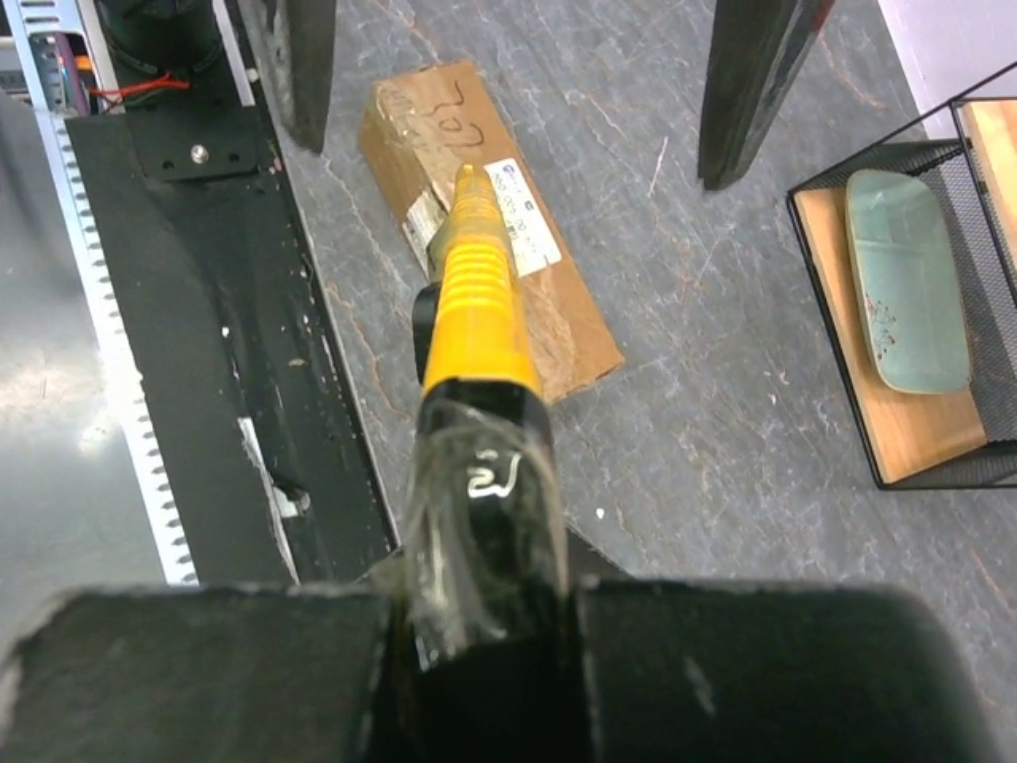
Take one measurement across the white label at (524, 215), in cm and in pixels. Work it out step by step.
True size: about 7.6 cm
Edge pixels: (507, 159), (541, 269)
Size in pixels = sqrt((541 - 507)^2 + (269 - 159)^2) = 115 px
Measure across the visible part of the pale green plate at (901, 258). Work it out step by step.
True size: about 21.8 cm
Edge pixels: (886, 172), (927, 393)
Size in pixels = sqrt((927 - 886)^2 + (393 - 172)^2) = 225 px
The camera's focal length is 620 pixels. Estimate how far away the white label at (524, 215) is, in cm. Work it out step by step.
Depth = focal length * true size / size in pixels = 620 * 7.6 / 115 = 41.0 cm
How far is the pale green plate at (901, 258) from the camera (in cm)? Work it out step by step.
Depth = focal length * true size / size in pixels = 620 * 21.8 / 225 = 60.1 cm
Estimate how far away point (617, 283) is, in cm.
51.2
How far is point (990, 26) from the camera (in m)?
0.65
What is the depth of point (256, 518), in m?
0.38
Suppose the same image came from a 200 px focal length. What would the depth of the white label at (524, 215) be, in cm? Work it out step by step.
Depth = focal length * true size / size in pixels = 200 * 7.6 / 115 = 13.2 cm
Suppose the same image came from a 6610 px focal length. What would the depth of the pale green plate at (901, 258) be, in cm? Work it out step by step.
Depth = focal length * true size / size in pixels = 6610 * 21.8 / 225 = 640.4 cm
